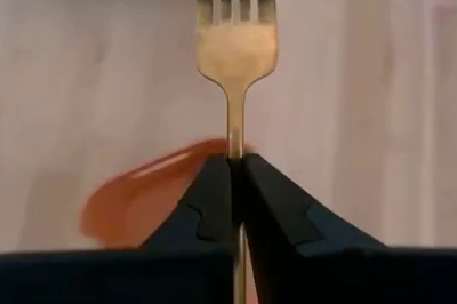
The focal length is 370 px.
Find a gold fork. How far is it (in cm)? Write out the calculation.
Position in the image: (235, 41)
Endpoints: (198, 36), (275, 36)
Size in the image = 275 - 198 = 77 px
Real size ≈ 2.1 cm
Depth = focal length · real size / size in the image = 370 · 2.1 / 77 = 10.1 cm
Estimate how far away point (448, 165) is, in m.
0.35
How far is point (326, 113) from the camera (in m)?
0.36
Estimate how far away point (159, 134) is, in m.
0.36
